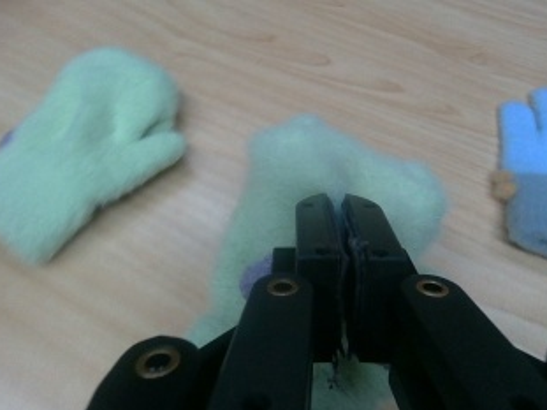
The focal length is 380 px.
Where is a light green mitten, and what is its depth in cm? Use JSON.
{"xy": [94, 143], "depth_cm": 18.1}
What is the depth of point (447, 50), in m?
0.265
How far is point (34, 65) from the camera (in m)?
0.230
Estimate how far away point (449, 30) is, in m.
0.276
